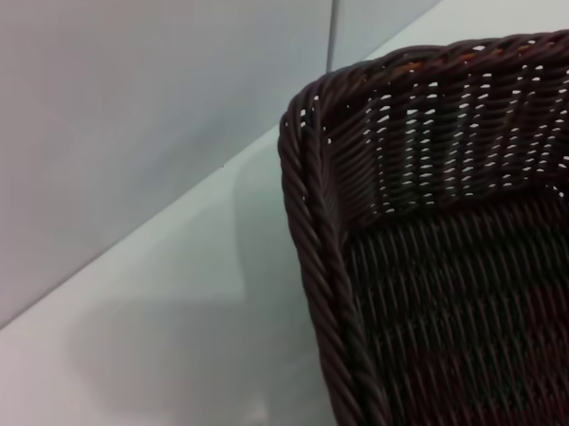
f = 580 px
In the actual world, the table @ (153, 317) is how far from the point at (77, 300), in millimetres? approx. 49 millimetres
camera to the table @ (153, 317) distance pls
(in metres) approx. 0.360 metres
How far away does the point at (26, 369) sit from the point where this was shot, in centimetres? approx. 34.2 centimetres
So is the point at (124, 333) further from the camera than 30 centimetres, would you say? yes
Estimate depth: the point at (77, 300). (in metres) approx. 0.363 metres
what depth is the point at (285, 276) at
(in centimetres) approx. 37.3 centimetres
